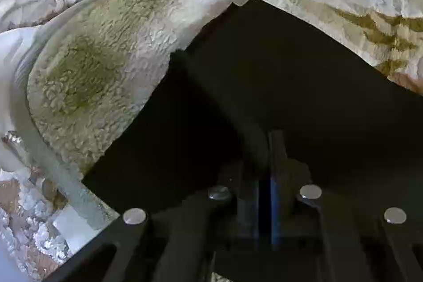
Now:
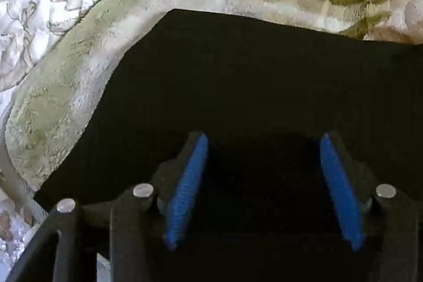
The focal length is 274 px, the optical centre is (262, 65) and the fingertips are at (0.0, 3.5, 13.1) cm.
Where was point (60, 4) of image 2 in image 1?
out of view
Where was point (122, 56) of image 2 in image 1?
[193, 35]
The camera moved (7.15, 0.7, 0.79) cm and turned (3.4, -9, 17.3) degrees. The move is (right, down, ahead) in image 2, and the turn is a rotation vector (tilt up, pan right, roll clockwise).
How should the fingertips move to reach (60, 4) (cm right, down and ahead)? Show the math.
In image 1: out of view, so can't triangulate
Estimated depth ≈ 18.3 cm
Right of the camera ≈ -17.3 cm
Down from the camera ≈ -5.2 cm
From the fingertips = (right, down, depth) − fingertips = (-17.3, -5.2, 18.3) − (0.0, 3.5, 13.1) = (-17.3, -8.7, 5.2) cm
Between the fingers? no
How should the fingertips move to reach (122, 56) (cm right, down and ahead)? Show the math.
In image 1: (193, 35)
Lens distortion: too large to triangulate
Estimated depth ≈ 16.7 cm
Right of the camera ≈ -9.4 cm
Down from the camera ≈ -0.6 cm
From the fingertips = (right, down, depth) − fingertips = (-9.4, -0.6, 16.7) − (0.0, 3.5, 13.1) = (-9.4, -4.1, 3.6) cm
Between the fingers? no
